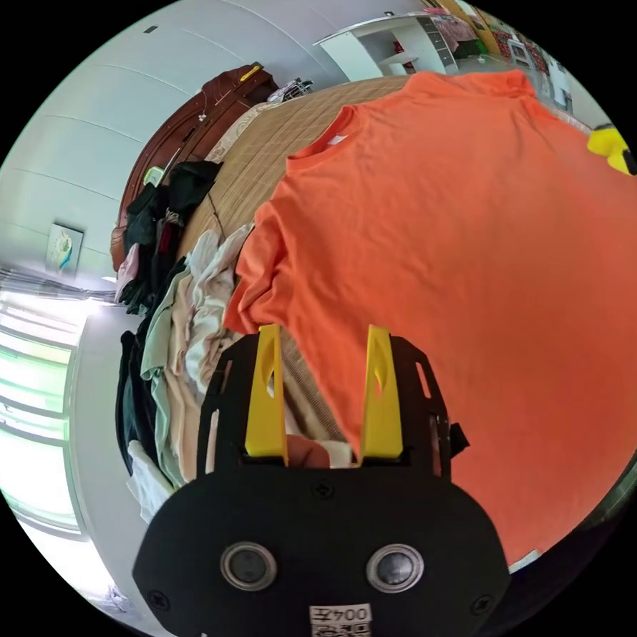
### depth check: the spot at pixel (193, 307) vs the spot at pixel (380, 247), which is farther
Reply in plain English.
Given the spot at pixel (193, 307) and the spot at pixel (380, 247), the farther one from the lens is the spot at pixel (193, 307).

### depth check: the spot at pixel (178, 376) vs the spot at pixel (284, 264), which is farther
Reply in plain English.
Given the spot at pixel (178, 376) and the spot at pixel (284, 264), the farther one from the lens is the spot at pixel (178, 376).

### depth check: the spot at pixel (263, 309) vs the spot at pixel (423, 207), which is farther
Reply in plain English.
Given the spot at pixel (263, 309) and the spot at pixel (423, 207), the farther one from the lens is the spot at pixel (263, 309).

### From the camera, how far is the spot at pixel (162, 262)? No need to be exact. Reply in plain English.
The spot at pixel (162, 262) appears at a camera distance of 1139mm.

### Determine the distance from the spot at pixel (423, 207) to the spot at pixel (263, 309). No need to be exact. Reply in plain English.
In the real scene, the spot at pixel (423, 207) and the spot at pixel (263, 309) are separated by 305mm, point to point.

